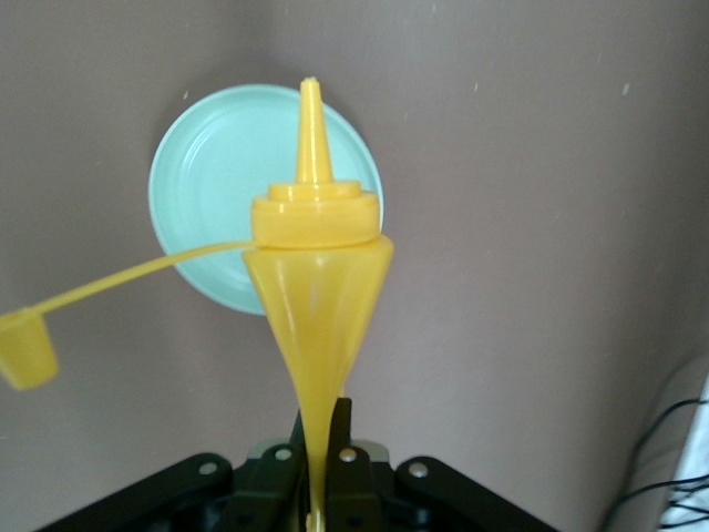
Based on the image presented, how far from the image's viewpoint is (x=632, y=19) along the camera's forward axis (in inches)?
13.28

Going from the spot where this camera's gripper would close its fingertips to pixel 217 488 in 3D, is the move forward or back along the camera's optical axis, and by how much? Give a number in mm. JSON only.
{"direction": "back", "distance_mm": 58}

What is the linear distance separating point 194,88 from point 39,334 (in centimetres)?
28.9

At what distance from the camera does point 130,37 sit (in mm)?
337

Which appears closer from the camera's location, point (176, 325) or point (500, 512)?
point (500, 512)

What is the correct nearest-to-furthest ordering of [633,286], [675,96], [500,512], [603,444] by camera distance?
[500,512] < [675,96] < [633,286] < [603,444]

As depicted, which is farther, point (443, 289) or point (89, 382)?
point (89, 382)

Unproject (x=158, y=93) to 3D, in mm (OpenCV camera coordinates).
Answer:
(-164, -144, 353)

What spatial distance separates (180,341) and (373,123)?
29.2 centimetres

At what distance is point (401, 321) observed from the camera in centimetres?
43.7

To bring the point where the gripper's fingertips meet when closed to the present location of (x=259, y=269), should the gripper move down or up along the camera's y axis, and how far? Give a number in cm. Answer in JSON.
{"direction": "up", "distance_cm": 5.9}

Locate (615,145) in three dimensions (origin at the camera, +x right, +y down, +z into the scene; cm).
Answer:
(22.7, -10.7, 37.4)

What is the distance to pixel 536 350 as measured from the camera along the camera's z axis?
451 millimetres

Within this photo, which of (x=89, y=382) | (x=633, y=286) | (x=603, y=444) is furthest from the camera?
(x=603, y=444)

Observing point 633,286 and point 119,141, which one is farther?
point 633,286

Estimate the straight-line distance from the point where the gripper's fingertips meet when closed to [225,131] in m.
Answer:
0.275

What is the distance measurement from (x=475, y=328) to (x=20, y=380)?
17.86 inches

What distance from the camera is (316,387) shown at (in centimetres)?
12.1

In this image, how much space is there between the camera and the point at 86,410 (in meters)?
0.476

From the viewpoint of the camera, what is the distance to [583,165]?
380mm

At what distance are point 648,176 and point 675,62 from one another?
0.305ft

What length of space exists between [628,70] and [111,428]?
0.628m

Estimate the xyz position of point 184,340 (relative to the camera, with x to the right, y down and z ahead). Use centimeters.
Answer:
(-17.9, 7.6, 44.3)

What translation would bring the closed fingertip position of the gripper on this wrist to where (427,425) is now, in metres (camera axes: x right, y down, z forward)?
(0.090, 0.119, 0.323)

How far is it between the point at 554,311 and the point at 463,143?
0.648 ft

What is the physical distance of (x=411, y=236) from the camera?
0.402 m

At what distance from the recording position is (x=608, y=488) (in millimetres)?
528
